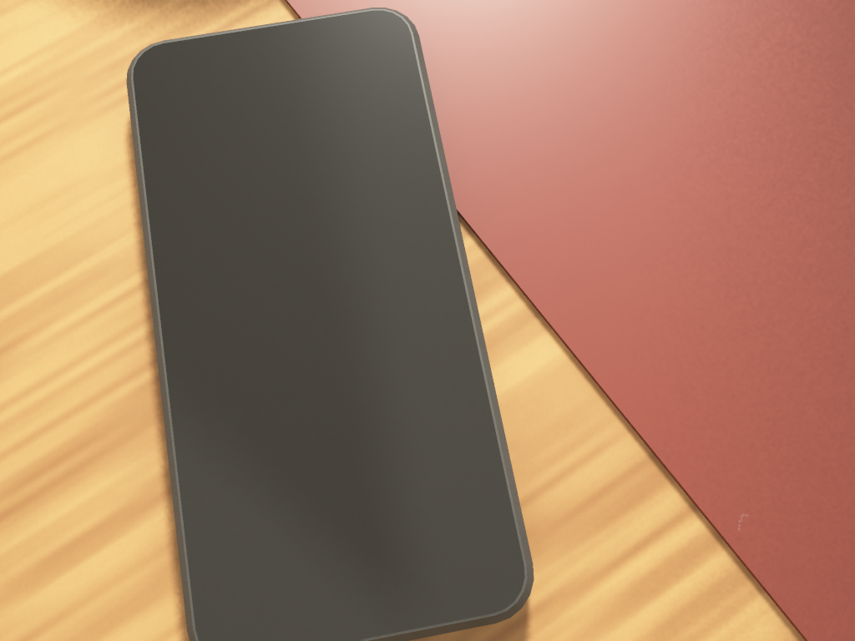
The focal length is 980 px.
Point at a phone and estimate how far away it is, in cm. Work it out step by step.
Location: (319, 340)
Endpoints: (157, 360), (478, 310)
Size in pixels = sqrt((478 - 157)^2 + (360 - 310)^2) = 325 px
Actual size ≈ 6.9 cm
Distance = focal length * actual size / size in pixels = 980 * 6.9 / 325 = 20.8 cm
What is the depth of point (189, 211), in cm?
21.7
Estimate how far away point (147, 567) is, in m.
0.203
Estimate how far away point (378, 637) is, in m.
0.191
